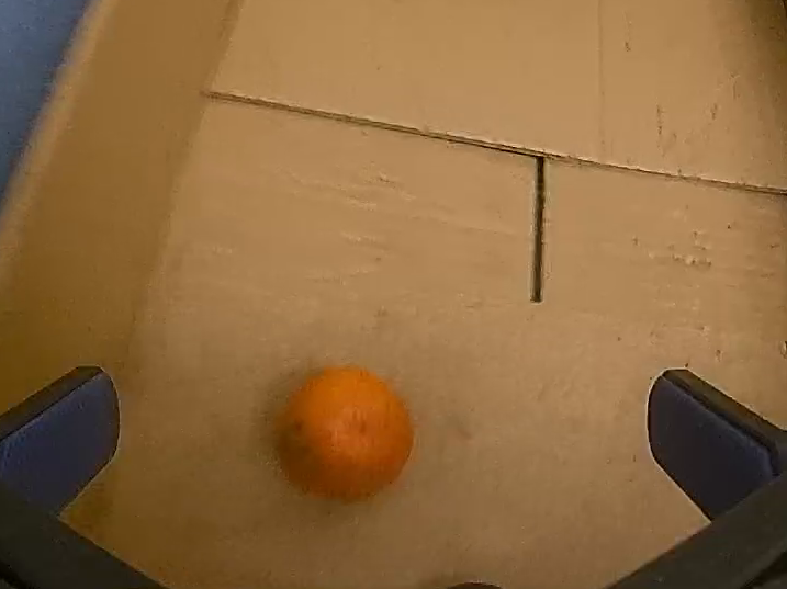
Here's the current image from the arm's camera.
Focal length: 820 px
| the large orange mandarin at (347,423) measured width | 3.9 centimeters |
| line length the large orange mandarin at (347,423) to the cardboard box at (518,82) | 17.3 centimeters |
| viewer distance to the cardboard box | 33.8 centimeters |
